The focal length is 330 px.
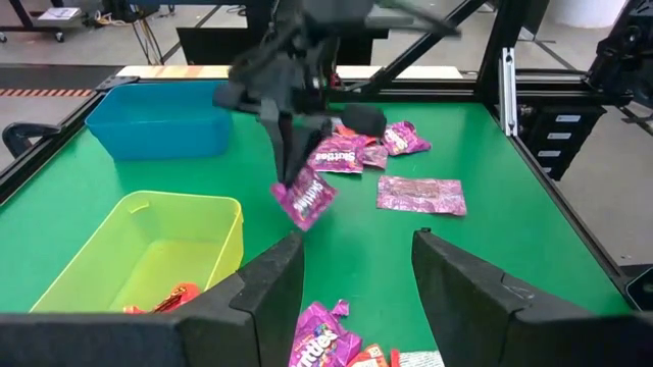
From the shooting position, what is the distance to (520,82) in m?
0.661

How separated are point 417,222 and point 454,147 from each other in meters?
0.182

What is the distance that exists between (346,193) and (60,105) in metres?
2.751

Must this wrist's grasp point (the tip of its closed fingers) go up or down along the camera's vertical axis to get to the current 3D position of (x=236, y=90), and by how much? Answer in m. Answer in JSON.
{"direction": "up", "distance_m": 0.117}

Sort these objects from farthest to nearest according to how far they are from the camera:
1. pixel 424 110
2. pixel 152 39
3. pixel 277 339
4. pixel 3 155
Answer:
pixel 3 155
pixel 152 39
pixel 424 110
pixel 277 339

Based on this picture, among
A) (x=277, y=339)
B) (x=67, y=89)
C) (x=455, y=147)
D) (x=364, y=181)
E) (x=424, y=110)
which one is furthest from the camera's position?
(x=67, y=89)

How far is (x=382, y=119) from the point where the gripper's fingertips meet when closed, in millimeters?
225

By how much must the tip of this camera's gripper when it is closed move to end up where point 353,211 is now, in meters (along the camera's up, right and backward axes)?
(-0.012, 0.020, -0.302)

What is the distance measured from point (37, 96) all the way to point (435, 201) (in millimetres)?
3113

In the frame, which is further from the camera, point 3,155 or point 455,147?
point 3,155

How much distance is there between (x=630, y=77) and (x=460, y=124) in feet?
1.162

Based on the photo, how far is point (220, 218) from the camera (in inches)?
13.60

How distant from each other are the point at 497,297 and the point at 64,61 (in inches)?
150.57

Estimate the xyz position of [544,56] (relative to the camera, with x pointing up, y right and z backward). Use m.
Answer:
(1.237, 2.042, -3.104)

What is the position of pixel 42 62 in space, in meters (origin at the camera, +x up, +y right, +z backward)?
(1.080, -2.494, -2.843)

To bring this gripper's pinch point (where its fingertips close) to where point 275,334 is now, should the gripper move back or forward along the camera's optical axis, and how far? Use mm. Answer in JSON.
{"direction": "back", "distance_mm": 38}

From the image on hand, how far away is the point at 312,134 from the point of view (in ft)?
1.121

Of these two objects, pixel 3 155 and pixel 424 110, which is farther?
pixel 3 155

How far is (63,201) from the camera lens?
423 millimetres

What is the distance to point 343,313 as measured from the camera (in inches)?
12.12

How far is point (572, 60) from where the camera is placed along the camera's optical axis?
9.810 feet

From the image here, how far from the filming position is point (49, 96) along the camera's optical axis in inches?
95.14

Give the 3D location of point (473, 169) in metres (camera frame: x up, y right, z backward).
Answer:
(0.025, 0.208, -0.474)

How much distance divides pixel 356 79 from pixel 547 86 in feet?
1.258

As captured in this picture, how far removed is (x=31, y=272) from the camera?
0.344m

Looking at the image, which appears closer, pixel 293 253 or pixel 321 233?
pixel 293 253

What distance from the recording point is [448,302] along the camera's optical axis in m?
0.081
